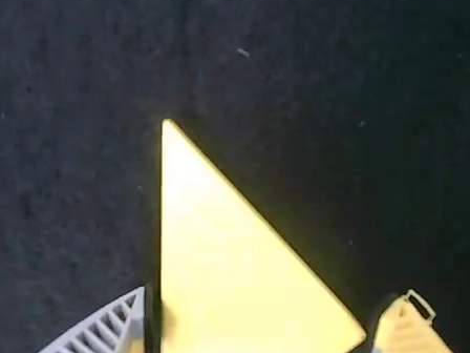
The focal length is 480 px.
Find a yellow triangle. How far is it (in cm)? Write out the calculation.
Location: (255, 326)
Opposite edges: (162, 304), (342, 305)
Apparent size = sqrt((342 - 162)^2 + (305 - 304)^2) = 180 px
Actual size: about 4.2 cm
Distance = focal length * actual size / apparent size = 480 * 4.2 / 180 = 11.2 cm
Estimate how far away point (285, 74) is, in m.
0.11
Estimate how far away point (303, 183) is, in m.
0.12
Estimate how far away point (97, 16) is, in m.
0.12
